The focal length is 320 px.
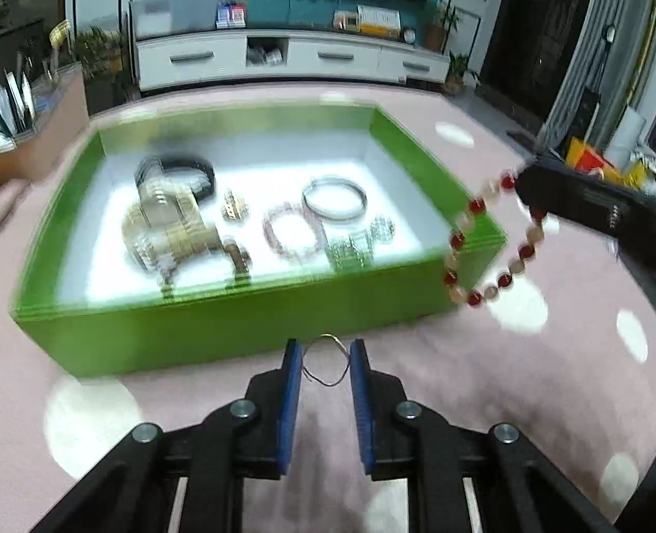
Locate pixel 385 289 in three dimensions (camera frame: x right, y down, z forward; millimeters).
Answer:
(30, 12, 165)

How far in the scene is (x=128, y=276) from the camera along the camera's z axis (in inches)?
7.91

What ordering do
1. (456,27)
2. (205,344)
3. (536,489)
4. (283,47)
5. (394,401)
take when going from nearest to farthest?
(536,489) → (394,401) → (205,344) → (283,47) → (456,27)

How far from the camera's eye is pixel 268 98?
0.448 meters

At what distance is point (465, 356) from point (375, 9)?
7.669 feet

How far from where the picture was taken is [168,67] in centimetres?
130.6

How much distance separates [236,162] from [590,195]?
0.291 metres

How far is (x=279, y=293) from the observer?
0.137 meters

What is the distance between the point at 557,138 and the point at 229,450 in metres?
2.524

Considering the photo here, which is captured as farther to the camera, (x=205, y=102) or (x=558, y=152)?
(x=558, y=152)

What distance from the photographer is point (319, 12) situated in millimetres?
1598

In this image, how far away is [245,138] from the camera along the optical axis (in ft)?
0.918

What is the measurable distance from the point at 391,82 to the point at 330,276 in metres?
2.211

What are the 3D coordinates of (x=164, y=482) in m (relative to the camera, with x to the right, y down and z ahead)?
(-0.041, 0.054, 0.059)

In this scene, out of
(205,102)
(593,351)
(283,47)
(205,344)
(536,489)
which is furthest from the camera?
(283,47)

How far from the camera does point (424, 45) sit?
190.7 centimetres

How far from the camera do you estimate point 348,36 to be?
1.532 meters

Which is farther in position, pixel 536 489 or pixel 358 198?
pixel 358 198

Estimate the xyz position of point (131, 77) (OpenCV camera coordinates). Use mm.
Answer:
(-1119, -1085, 1341)

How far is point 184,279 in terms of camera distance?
206mm

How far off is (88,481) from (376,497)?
14.3 cm

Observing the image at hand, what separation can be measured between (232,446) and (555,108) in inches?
104.05

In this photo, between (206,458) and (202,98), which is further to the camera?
(202,98)
